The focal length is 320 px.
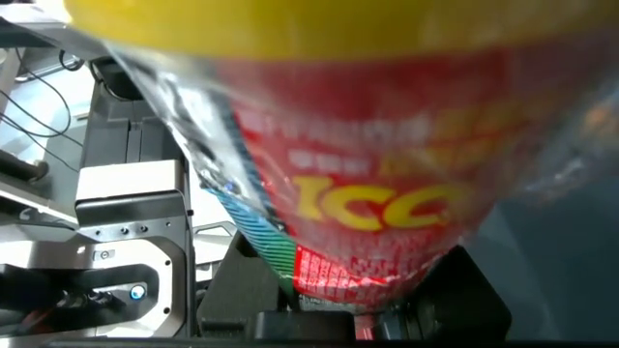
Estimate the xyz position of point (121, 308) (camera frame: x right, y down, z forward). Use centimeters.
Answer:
(-18.3, 13.3, 30.6)

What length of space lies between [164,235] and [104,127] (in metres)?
0.146

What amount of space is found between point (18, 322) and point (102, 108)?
23.0 centimetres

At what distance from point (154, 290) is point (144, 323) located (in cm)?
3.0

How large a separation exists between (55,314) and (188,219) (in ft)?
0.454

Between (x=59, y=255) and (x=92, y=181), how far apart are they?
7.9 centimetres

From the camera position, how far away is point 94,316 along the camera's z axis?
299 mm

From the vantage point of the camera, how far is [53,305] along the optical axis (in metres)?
0.276

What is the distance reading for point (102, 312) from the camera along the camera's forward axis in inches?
11.87

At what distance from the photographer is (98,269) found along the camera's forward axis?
30.9cm

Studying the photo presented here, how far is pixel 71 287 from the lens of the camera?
297mm

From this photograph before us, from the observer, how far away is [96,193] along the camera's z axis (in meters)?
0.328

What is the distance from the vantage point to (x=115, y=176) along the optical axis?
0.337m

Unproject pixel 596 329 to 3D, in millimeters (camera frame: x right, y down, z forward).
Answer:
(183, 100, 201)

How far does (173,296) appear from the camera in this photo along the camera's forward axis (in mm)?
310

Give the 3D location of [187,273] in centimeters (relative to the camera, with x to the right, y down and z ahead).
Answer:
(-12.6, 10.4, 32.8)

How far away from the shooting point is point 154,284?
316mm

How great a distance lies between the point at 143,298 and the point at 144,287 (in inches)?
0.41
